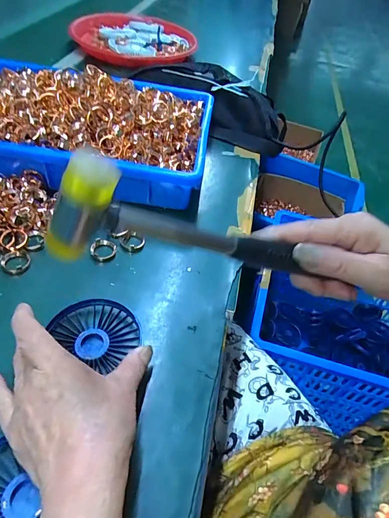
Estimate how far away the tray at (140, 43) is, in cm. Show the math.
Edge pixels: (68, 34), (197, 48)
Physical span ≈ 29.2 cm
Span in pixels = √((197 - 68)² + (48 - 34)²) = 130 px
Focal length ≈ 350 px
Depth = focal length · physical span / span in pixels = 350 · 29.2 / 130 = 78.6 cm
